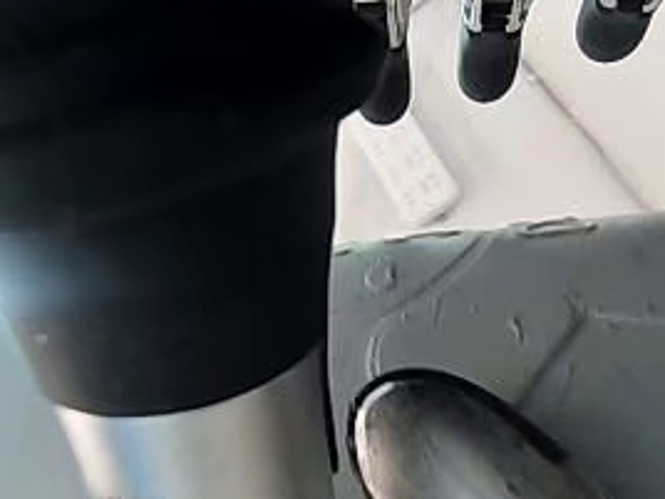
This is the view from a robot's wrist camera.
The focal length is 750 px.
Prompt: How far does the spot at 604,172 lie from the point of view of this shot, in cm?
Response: 79.4 centimetres

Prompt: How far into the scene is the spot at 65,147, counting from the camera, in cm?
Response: 5.0 centimetres

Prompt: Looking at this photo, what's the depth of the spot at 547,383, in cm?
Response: 8.9 centimetres

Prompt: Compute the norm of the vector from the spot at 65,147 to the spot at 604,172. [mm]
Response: 803 millimetres

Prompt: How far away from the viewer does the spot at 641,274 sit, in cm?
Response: 9.3 centimetres

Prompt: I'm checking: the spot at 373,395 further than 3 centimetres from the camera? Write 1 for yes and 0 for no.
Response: 1

